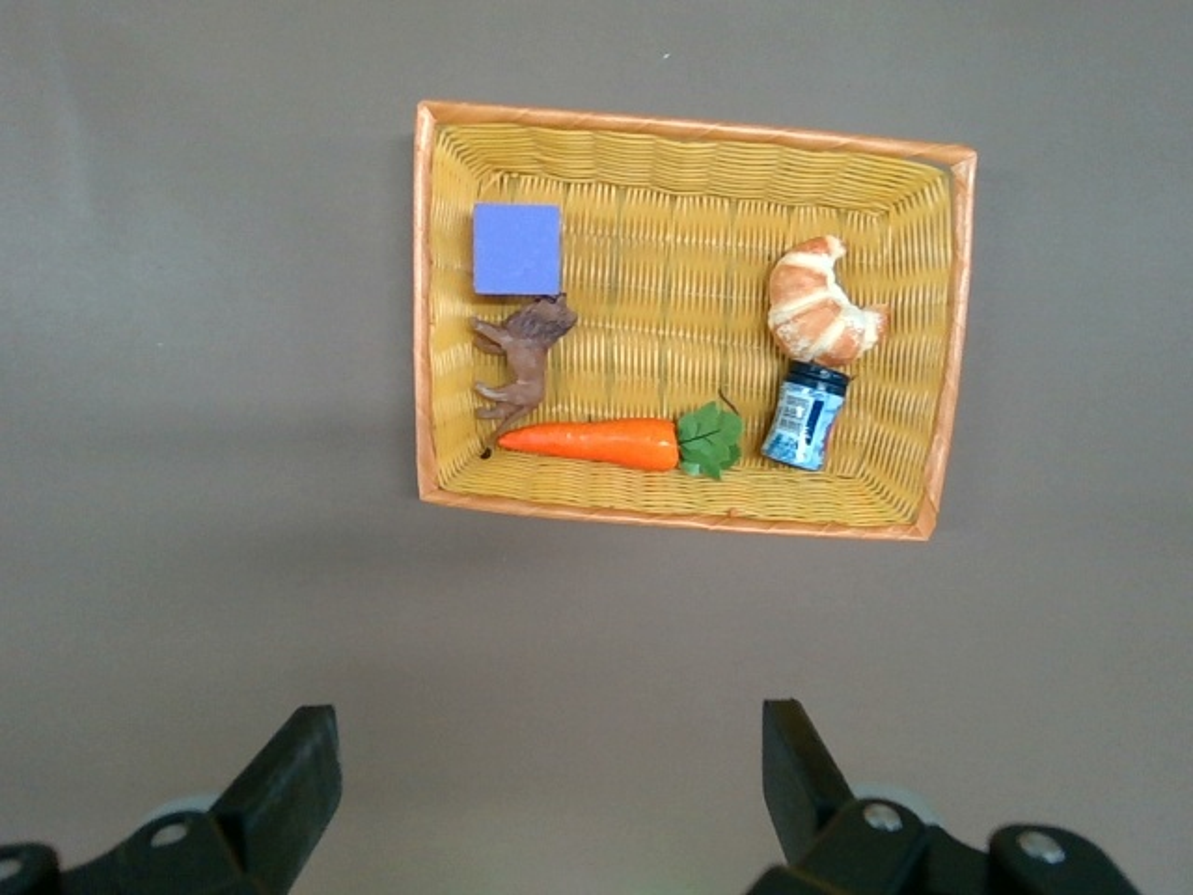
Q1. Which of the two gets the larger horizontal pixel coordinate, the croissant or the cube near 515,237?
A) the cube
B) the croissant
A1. B

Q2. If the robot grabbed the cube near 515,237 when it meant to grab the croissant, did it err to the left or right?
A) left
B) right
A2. A

